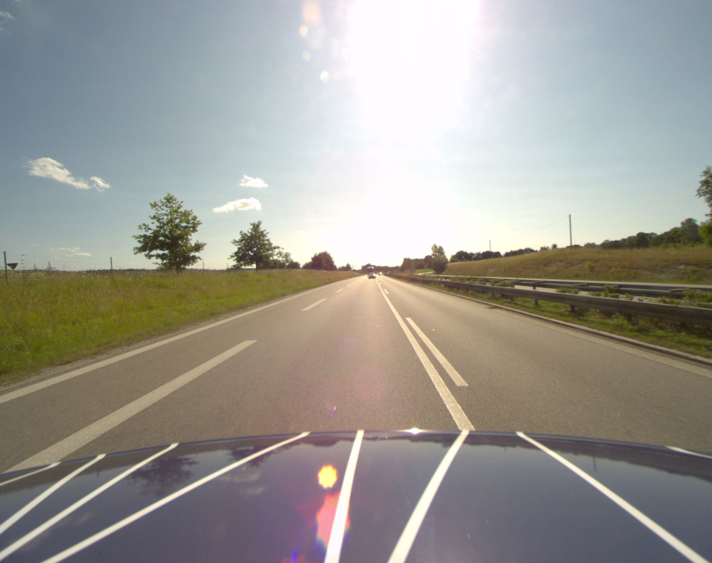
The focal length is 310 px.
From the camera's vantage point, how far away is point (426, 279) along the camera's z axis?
31736 millimetres

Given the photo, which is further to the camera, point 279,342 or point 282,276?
point 282,276

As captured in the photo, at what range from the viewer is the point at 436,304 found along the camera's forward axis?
14.8 metres

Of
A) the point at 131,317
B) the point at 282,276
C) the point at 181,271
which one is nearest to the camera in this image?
the point at 131,317

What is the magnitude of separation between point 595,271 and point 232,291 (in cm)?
3722

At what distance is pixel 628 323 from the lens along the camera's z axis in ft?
24.7

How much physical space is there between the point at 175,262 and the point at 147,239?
9.80 ft

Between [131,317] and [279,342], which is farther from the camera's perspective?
[131,317]

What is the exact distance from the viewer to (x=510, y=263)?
5814 centimetres

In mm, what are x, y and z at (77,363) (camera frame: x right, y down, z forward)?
(-5629, 1652, 6409)

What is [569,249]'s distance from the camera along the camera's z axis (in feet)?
151

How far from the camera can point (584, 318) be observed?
8626 millimetres

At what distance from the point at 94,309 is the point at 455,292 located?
18.1 metres

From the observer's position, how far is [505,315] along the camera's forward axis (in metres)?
10.6

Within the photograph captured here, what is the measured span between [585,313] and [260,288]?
2461 centimetres

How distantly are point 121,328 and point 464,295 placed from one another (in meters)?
16.1

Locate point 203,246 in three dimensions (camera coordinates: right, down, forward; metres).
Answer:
(-13.60, -3.21, 27.98)

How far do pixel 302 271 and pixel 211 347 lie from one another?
5090 cm

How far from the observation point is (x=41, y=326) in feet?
31.0

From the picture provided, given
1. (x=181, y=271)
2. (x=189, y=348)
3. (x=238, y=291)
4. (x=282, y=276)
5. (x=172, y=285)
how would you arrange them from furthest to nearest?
1. (x=282, y=276)
2. (x=181, y=271)
3. (x=238, y=291)
4. (x=172, y=285)
5. (x=189, y=348)

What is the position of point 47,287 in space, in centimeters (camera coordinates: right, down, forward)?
(-1240, 25, 1273)

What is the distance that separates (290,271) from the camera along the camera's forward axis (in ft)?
182

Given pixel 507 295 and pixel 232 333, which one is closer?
pixel 232 333
